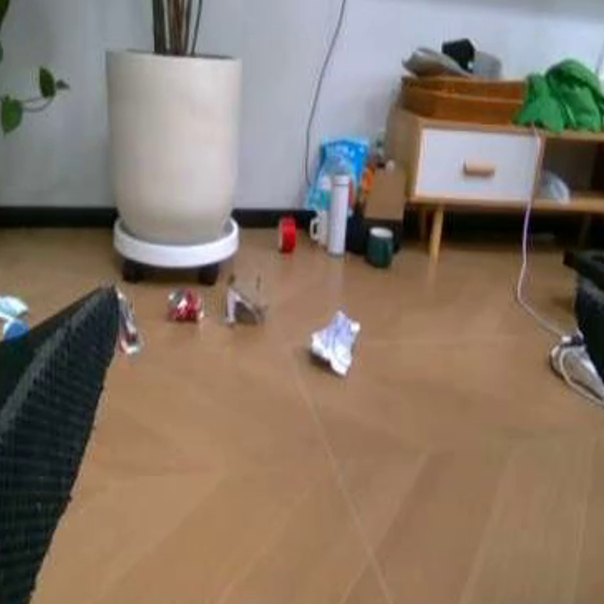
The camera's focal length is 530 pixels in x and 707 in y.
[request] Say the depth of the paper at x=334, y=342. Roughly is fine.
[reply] 4 ft
